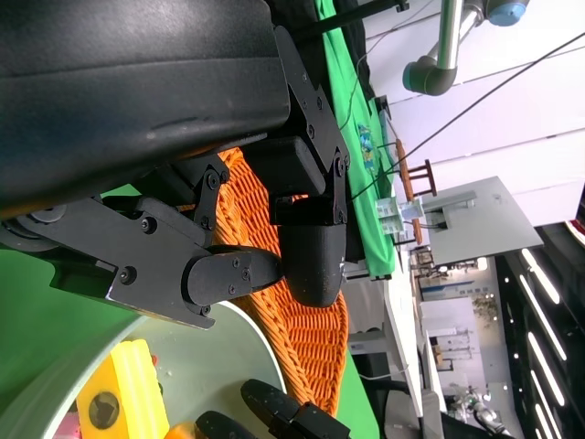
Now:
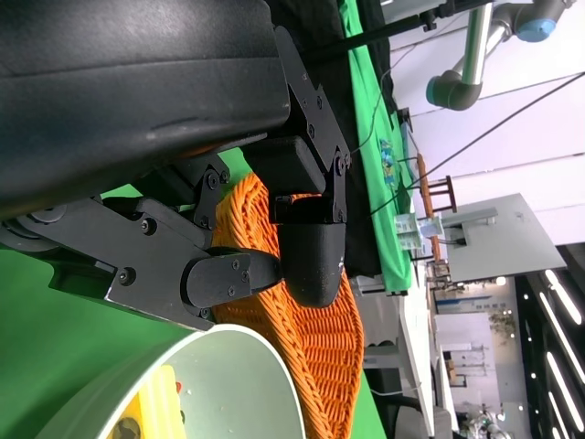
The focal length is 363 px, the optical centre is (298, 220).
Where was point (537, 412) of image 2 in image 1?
[520, 390]
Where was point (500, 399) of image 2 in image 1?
[485, 380]
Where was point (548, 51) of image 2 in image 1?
[519, 35]
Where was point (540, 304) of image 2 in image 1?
[521, 286]
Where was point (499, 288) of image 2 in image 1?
[481, 273]
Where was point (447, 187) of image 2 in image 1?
[426, 171]
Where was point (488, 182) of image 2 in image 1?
[466, 167]
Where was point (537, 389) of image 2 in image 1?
[520, 368]
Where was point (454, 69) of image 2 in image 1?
[429, 55]
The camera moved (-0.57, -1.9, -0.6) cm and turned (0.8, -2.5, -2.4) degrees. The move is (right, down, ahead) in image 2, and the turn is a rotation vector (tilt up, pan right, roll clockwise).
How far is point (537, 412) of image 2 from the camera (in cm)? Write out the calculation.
In image 1: (520, 390)
Lens distortion: small
Without the rotation = (520, 390) rotated by (-0.8, 2.5, 2.4) degrees = (536, 411)
Shift in x = 536 - 537 = -1 px, too small to triangulate
Depth by eye ≈ 447.4 cm
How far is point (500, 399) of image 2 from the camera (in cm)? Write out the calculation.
In image 1: (485, 380)
Lens distortion: small
Without the rotation = (485, 380) rotated by (-0.8, 2.5, 2.4) degrees = (500, 398)
Shift in y = 398 - 399 = -1 px, too small to triangulate
Depth by eye ≈ 471.3 cm
